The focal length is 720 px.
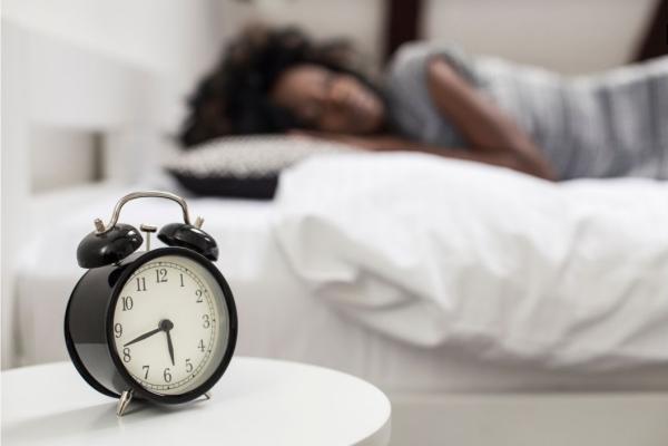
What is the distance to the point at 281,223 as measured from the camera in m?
0.91

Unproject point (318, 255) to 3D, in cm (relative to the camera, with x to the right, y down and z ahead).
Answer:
(-2, 4, 87)

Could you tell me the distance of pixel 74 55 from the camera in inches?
48.3

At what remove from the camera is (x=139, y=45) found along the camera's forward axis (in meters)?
1.80

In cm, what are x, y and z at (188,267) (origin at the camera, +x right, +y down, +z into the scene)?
(-12, 4, 60)

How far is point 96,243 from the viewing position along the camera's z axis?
22.2 inches

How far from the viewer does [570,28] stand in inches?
96.1

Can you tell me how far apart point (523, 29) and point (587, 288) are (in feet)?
5.92

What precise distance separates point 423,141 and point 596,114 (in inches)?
18.0

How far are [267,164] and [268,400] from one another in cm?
67

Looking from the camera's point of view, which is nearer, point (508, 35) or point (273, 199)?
point (273, 199)

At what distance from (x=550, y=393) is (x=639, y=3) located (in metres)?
1.93

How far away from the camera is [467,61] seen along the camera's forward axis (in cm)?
174

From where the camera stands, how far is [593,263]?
855 mm

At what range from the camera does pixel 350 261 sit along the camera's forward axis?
0.84 metres

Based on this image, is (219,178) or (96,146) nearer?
(219,178)

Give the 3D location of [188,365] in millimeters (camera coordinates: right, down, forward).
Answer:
(-119, 116, 590)

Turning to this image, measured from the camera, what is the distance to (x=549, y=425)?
89cm

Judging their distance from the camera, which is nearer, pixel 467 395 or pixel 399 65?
pixel 467 395

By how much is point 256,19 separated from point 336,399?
7.01ft

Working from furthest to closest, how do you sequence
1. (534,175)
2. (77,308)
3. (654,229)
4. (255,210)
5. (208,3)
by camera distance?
(208,3), (534,175), (255,210), (654,229), (77,308)

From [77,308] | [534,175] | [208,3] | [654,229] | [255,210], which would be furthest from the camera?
[208,3]

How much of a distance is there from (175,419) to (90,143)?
3.92 ft
